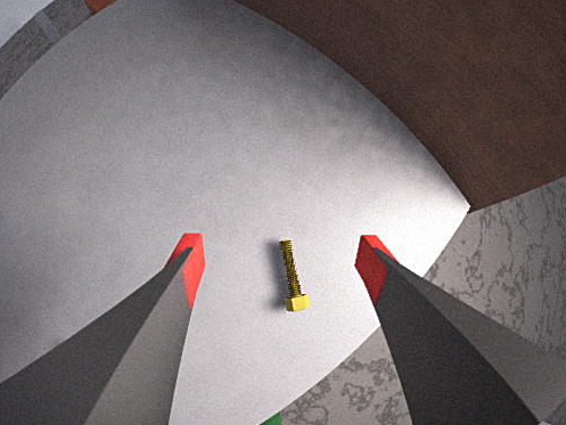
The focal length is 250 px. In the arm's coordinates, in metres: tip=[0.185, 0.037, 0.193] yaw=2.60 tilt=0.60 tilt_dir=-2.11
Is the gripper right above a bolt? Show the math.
Bolt: pixel (295, 293)
Where the gripper would land if lowered vertically: (270, 263)
Gap right in the picture: about 0.022 m
Gap up in the picture: about -0.027 m
Picture right, in the arm's axes = (cos(yaw), sin(yaw)) = (cos(2.60), sin(2.60)) = (-0.857, 0.516)
Picture up, in the arm's axes = (-sin(yaw), cos(yaw)) = (-0.516, -0.857)
Move = gap right * picture right + gap up * picture up = 0.022 * (-0.857, 0.516) + (-0.027) * (-0.516, -0.857) = (-0.005, 0.034) m
Target = tip + move = (0.185, 0.037) + (-0.005, 0.034) = (0.180, 0.071) m
Length of the move = sqrt((-0.005)^2 + 0.034^2) = 0.034 m
Lined up (within 0.02 m)? 0.034 >= 0.02, so no
